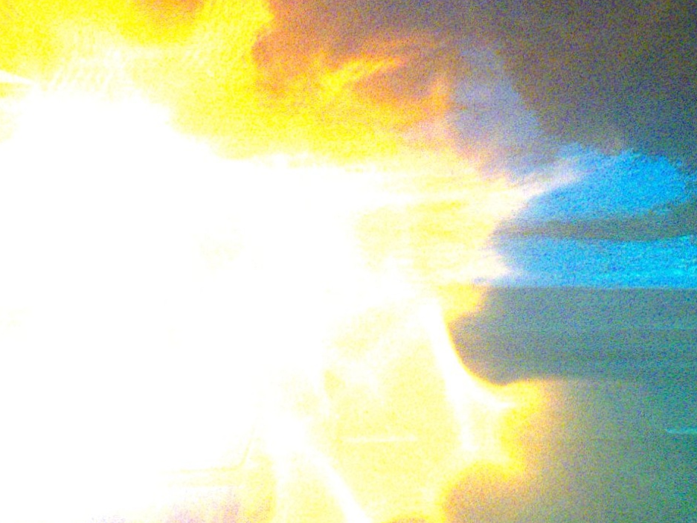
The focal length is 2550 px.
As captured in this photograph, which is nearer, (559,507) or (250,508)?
(250,508)

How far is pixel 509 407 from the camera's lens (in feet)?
49.1

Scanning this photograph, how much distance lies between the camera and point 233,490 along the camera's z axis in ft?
25.6

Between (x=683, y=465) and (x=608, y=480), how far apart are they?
64 centimetres

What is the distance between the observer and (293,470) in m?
7.95

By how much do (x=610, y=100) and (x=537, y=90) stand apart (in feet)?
4.49

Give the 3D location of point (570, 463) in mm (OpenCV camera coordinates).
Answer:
(1071, 972, 12310)

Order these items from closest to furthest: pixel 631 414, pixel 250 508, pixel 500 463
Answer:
pixel 250 508 → pixel 500 463 → pixel 631 414

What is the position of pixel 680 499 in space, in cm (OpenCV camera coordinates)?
(145, 103, 1110)

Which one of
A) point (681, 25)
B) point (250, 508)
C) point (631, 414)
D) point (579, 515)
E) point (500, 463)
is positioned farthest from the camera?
point (681, 25)

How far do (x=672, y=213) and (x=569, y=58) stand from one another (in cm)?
554

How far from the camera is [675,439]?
13.5 m

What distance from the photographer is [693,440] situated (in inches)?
535

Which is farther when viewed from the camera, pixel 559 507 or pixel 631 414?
pixel 631 414

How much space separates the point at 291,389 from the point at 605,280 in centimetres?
2415

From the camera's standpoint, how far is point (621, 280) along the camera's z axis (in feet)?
105

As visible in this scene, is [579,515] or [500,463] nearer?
[579,515]

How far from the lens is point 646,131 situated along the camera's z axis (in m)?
45.6

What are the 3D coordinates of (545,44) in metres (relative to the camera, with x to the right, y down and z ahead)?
(3.72, -4.07, 47.91)

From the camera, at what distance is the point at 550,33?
149 feet

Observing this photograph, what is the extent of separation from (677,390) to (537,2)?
3562cm

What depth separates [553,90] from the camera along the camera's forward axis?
46431 millimetres

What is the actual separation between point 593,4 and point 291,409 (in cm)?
4139
